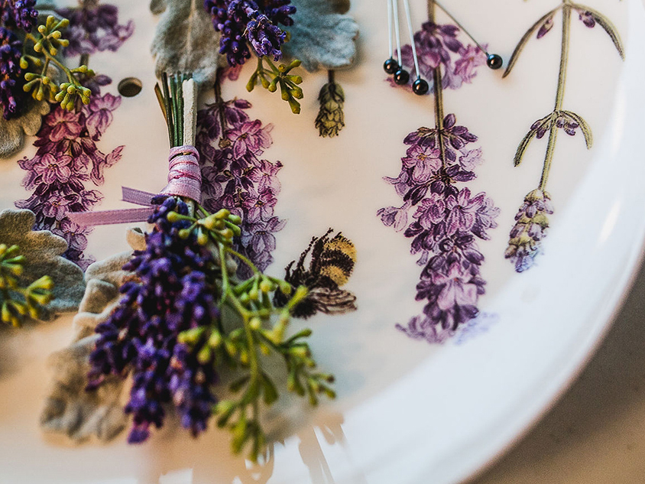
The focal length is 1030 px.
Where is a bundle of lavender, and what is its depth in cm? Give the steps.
Location: (189, 315)
Edges: (138, 443), (193, 82)
Size in the image = √((193 − 138)² + (443 − 82)²) = 365 px
Physical size ≈ 8.5 cm
Distance from the camera = focal length × physical size ÷ size in the image = 1030 × 8.5 ÷ 365 = 24.0 cm
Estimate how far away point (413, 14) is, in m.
0.296
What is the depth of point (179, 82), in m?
0.285
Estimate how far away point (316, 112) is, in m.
0.284
